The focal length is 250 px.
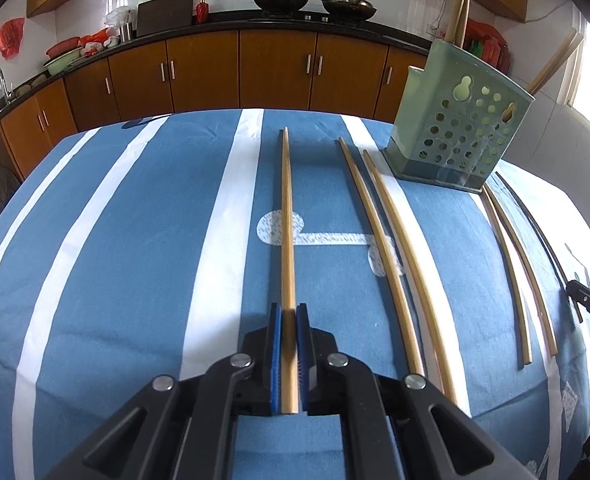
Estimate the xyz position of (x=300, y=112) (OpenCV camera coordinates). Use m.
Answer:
(0.008, -0.166, 0.296)

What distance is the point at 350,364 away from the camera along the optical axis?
0.227 ft

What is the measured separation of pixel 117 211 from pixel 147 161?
0.230 ft

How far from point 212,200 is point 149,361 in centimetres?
11.8

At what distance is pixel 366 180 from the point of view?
211mm

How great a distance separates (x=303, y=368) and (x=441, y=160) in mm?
226

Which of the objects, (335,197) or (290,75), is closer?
(335,197)

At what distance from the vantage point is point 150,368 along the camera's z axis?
96mm

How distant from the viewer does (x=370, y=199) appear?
18.7cm

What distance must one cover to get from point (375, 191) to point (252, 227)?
0.110 meters

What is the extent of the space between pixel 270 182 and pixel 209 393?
16.4cm

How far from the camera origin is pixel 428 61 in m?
0.142

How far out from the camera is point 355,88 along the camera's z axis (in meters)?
1.119

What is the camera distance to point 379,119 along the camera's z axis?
4.132ft

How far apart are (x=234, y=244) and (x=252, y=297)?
0.038m

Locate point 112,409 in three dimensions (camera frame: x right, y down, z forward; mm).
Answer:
(-90, 82, 77)

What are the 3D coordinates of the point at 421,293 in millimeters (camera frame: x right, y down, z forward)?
(78, 32, 138)

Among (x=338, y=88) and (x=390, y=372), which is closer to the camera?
(x=390, y=372)

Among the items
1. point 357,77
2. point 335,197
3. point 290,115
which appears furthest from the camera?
point 357,77

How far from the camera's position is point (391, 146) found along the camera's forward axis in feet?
0.764

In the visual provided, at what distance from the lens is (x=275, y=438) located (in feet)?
0.277

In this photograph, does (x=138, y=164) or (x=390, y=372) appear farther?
(x=138, y=164)

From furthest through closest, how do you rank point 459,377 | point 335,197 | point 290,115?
point 290,115, point 335,197, point 459,377
